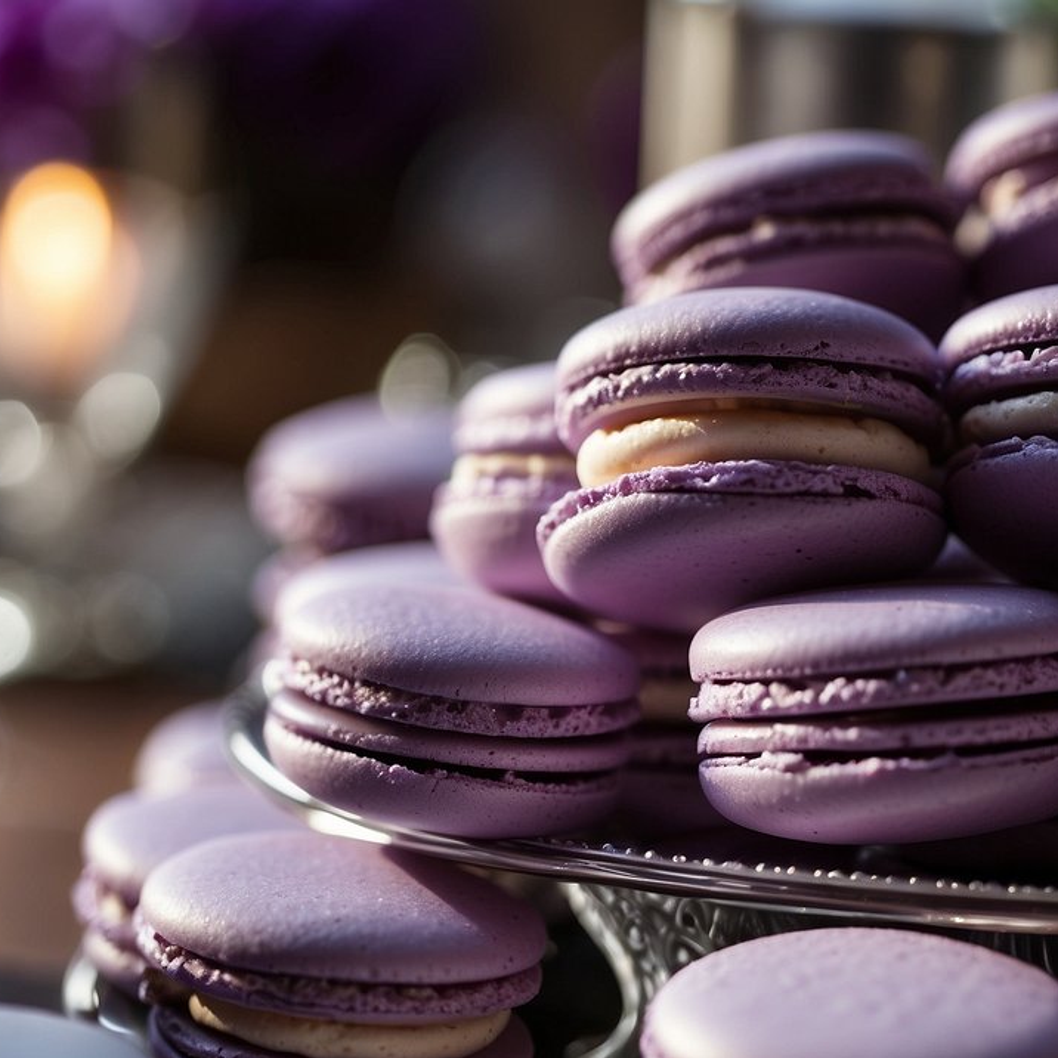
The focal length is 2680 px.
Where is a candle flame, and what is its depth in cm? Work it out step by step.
Position in the image: (55, 234)
Endpoints: (49, 303), (62, 163)
Apparent size = √((62 - 49)² + (303 - 163)²) = 141 px
True size ≈ 2.9 cm
Depth = focal length × true size / apparent size = 2680 × 2.9 / 141 = 55.1 cm
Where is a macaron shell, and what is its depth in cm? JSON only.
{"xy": [848, 1052], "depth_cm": 25.5}
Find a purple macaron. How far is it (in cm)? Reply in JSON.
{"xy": [899, 710], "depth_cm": 28.5}
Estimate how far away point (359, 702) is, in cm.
30.3
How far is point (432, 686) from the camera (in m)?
0.299
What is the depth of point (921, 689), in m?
0.280
